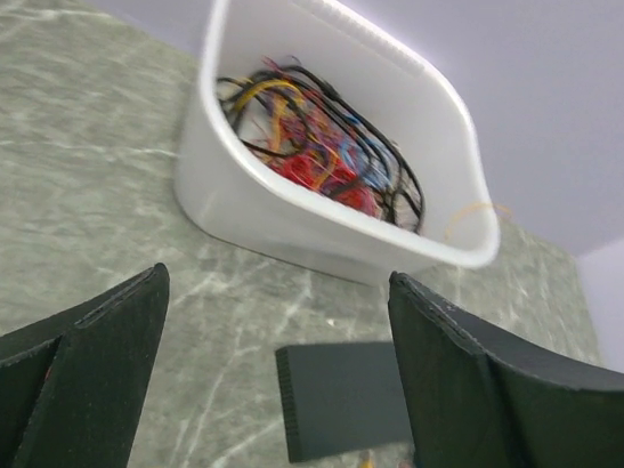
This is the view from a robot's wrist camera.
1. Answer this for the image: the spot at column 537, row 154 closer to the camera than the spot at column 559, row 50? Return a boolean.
false
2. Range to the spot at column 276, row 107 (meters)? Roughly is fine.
0.52
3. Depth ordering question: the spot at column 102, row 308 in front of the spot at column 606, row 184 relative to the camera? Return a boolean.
true
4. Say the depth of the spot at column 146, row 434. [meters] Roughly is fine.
0.34
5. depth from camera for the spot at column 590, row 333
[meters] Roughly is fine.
0.82
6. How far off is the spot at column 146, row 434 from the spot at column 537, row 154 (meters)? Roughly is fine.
0.65
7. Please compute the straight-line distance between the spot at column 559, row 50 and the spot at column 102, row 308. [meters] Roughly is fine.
0.60
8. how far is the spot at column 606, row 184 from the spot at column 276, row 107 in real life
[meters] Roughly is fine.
0.57
